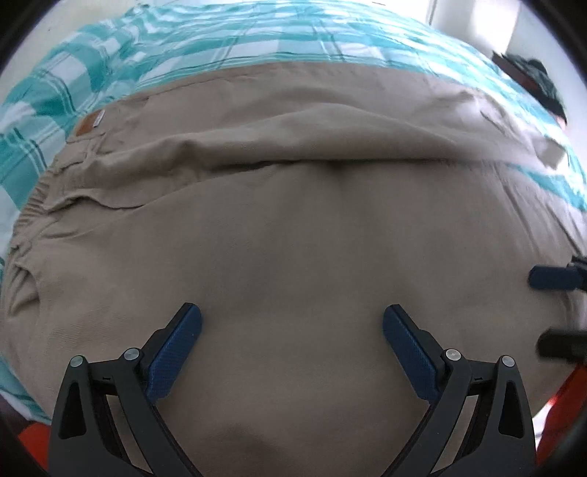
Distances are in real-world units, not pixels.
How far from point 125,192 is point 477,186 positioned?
28.4cm

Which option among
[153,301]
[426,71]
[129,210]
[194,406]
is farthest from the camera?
[426,71]

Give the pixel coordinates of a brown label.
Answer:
(88, 125)

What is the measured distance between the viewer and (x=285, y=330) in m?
0.099

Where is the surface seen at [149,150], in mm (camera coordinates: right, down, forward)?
(-105, -68, 135)

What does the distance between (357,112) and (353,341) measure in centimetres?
15.6

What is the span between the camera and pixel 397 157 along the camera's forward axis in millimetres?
151

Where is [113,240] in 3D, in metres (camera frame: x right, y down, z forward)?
(-0.117, -0.002, 0.116)

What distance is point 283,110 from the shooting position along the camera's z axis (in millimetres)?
190

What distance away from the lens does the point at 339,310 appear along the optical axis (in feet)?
0.338

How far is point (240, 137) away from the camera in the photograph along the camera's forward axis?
14.3cm

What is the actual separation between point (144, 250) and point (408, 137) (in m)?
0.206

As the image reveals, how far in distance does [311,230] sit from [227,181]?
6.2cm

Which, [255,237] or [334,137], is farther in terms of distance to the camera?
[334,137]

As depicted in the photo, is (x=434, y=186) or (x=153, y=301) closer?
(x=153, y=301)

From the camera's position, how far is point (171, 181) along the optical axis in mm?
138

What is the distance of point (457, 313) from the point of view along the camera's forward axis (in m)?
0.095

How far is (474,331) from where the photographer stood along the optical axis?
85mm
